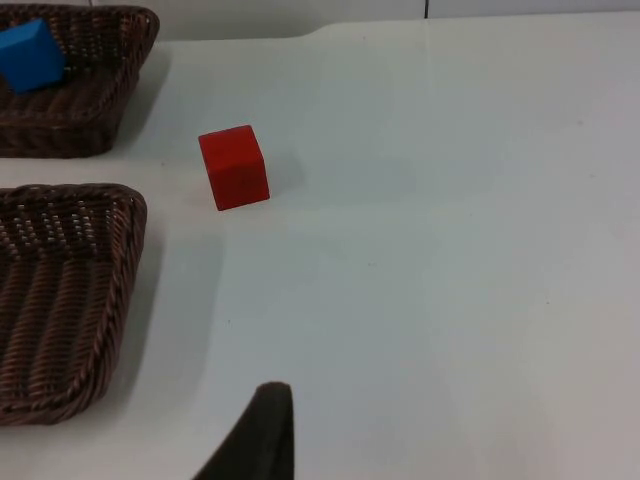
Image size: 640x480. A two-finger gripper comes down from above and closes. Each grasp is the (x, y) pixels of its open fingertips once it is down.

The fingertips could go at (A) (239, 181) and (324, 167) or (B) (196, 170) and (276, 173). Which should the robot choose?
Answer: B

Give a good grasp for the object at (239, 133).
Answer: [[196, 182], [273, 163]]

